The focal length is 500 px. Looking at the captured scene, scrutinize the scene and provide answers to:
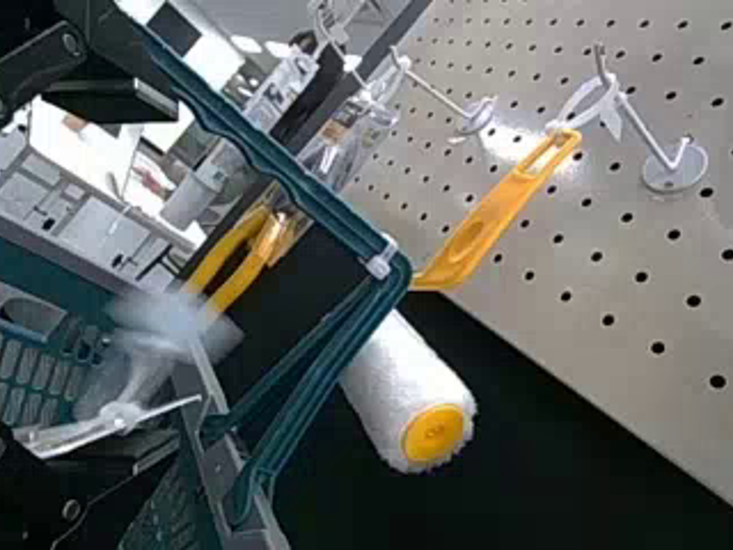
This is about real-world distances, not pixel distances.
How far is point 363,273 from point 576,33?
0.860 feet

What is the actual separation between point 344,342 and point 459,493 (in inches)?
4.91

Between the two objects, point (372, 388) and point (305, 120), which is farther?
point (305, 120)

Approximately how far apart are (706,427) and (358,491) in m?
0.200

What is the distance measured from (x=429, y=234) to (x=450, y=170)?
6.2cm

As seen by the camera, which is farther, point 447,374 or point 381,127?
point 381,127

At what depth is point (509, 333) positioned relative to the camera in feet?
0.952

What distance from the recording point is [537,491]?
9.55 inches

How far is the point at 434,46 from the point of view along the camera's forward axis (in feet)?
1.710

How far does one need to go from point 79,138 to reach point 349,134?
4.611ft

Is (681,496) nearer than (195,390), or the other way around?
(681,496)

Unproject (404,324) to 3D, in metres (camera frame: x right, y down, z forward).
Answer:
(0.018, 0.023, 0.230)

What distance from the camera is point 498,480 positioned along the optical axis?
10.18 inches

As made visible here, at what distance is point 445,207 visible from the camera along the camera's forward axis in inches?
15.01

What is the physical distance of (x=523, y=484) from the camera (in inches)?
9.80

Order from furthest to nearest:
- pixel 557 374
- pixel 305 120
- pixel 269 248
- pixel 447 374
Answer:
1. pixel 305 120
2. pixel 269 248
3. pixel 557 374
4. pixel 447 374

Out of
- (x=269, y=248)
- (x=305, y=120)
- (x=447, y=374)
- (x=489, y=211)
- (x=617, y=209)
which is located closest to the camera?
(x=447, y=374)

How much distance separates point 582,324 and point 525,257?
6.3 centimetres

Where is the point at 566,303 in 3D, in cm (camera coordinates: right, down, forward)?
(11.5, 1.6, 27.6)

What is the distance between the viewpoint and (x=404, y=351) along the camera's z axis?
0.687 feet

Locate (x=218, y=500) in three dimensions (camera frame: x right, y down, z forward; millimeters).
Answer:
(-60, 93, 210)

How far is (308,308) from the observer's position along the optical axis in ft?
1.487

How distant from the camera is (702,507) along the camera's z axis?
0.197 meters
